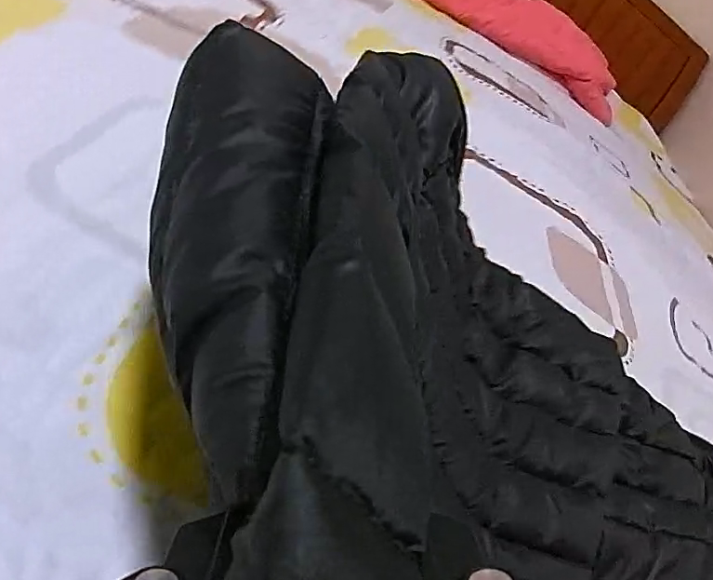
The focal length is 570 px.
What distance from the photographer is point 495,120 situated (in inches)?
28.41

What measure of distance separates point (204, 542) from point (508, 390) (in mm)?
212

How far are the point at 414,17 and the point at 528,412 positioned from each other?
87.4cm

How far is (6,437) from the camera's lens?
0.173 metres

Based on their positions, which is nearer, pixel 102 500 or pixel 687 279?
pixel 102 500

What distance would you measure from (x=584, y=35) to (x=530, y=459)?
1344mm

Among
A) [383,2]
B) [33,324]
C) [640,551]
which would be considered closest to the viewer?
[33,324]

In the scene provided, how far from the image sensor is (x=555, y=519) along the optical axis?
237 millimetres

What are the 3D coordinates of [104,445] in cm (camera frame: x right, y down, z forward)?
(-9.3, 5.7, 19.3)

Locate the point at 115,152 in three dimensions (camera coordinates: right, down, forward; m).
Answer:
(-0.135, -0.080, 0.300)

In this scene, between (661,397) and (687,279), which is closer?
(661,397)

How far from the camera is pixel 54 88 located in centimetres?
30.9

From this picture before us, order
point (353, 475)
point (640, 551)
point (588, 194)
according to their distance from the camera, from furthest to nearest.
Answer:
point (588, 194), point (640, 551), point (353, 475)

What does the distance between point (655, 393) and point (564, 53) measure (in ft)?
3.227

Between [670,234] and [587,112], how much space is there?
1.451ft

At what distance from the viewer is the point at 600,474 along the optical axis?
0.272 meters

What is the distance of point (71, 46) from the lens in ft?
1.151

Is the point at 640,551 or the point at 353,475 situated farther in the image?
the point at 640,551

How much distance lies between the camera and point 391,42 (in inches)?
29.42

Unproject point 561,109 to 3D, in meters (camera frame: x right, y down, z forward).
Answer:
(0.407, -0.361, 1.050)

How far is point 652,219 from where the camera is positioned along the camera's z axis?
89.3 centimetres

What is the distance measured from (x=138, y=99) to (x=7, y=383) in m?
0.227

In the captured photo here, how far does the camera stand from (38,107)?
0.954ft
